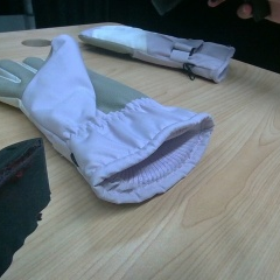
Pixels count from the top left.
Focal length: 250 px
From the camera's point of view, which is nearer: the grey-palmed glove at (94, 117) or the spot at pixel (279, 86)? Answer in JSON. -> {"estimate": "grey-palmed glove at (94, 117)"}
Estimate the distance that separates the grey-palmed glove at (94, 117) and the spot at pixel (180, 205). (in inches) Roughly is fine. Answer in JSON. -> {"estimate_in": 3}
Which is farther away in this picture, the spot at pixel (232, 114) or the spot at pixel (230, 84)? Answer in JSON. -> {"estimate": "spot at pixel (230, 84)"}
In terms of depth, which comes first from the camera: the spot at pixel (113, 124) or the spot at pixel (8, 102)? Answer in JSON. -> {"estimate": "spot at pixel (113, 124)"}
